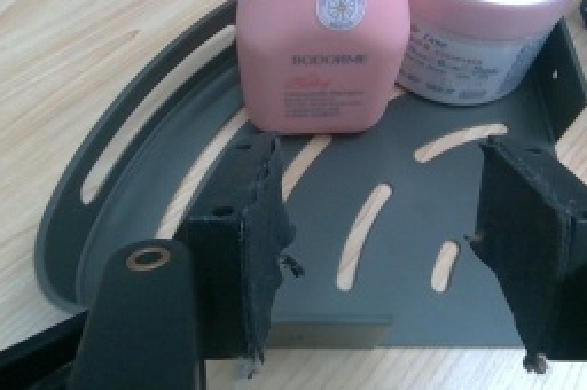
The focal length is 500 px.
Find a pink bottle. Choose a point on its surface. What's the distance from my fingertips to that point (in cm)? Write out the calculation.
Where the fingertips would meet: pixel (379, 191), depth ~ 11.4 cm
Pink bottle: pixel (322, 21), depth ~ 17.9 cm
Ahead = object depth - fingertip depth = 17.9 - 11.4 = 6.5 cm
Right of the fingertips ~ -1.5 cm
Down from the fingertips ~ -5.7 cm
Distance = sqrt(ahead**2 + right**2 + down**2) = sqrt(6.5**2 + (-1.5)**2 + (-5.7)**2) = 8.8 cm
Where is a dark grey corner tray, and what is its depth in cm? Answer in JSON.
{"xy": [331, 317], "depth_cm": 16.7}
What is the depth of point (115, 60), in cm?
26.5
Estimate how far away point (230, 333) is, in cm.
8.0
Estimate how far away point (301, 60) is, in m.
0.194
